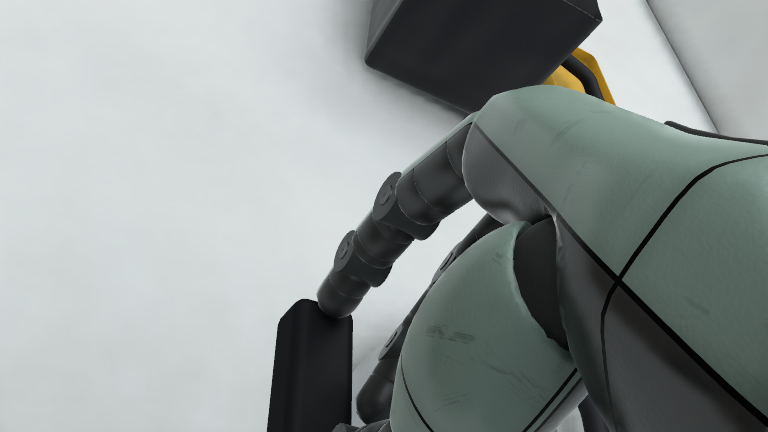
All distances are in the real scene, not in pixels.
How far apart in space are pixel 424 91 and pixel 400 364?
44.1cm

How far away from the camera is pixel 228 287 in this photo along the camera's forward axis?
12.89 inches

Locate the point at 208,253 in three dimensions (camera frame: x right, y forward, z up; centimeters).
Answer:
(-9.7, 33.2, -2.1)

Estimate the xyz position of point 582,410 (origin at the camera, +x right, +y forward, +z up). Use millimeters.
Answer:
(132, 398, -129)

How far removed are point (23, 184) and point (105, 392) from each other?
0.113m

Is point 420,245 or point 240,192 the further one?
point 420,245

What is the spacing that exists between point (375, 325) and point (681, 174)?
309 millimetres

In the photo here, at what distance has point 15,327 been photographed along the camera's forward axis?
261 millimetres

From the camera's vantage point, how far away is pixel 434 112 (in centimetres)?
52.7

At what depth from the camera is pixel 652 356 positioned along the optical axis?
0.063 metres

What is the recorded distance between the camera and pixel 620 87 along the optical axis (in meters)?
0.801

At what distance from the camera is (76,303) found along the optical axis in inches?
11.03

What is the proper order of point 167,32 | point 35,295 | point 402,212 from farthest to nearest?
1. point 167,32
2. point 35,295
3. point 402,212

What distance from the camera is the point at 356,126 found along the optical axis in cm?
45.9

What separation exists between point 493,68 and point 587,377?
0.453 meters

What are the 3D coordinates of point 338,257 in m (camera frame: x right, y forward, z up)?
(-0.014, 0.191, -0.013)

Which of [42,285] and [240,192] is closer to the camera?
[42,285]

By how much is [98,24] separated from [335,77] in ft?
0.570

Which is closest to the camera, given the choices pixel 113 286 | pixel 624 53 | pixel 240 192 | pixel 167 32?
pixel 113 286

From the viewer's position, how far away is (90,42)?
0.364 metres

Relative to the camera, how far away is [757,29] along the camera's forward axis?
901mm

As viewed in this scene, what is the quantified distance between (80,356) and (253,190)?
0.141 metres
